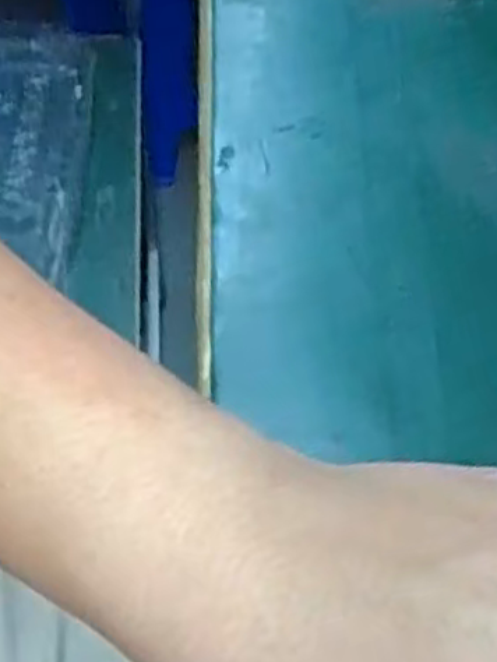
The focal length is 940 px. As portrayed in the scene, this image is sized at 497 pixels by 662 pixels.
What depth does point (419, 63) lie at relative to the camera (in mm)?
336

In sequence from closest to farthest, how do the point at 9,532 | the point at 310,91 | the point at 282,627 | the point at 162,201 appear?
the point at 282,627 → the point at 9,532 → the point at 310,91 → the point at 162,201

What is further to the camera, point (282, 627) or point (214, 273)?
point (214, 273)

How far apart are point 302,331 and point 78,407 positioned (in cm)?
8.8

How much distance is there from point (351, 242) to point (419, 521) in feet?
0.384

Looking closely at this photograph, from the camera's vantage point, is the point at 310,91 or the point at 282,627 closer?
the point at 282,627

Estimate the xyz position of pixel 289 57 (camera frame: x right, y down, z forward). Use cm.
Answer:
(1.5, -9.8, 33.1)

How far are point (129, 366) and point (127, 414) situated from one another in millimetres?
21

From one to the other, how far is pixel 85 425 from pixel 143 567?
0.035m

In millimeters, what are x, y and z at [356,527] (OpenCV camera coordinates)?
(24, 42, 207)

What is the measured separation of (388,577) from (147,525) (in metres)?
0.051

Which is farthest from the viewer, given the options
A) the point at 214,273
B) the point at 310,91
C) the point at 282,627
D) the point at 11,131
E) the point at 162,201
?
the point at 162,201

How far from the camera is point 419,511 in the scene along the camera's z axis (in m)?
0.210

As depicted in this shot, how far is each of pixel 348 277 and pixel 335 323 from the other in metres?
0.017

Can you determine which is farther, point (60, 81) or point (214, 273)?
point (60, 81)

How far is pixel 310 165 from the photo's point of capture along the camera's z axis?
31.4 cm

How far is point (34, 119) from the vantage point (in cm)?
72.8

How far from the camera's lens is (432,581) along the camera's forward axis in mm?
195

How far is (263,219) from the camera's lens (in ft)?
0.998

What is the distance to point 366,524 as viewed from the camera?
0.207 meters

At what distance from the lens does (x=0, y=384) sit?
0.221 m

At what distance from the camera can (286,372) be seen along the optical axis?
0.278m

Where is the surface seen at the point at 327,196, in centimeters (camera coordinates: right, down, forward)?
(2.6, -4.5, 30.8)
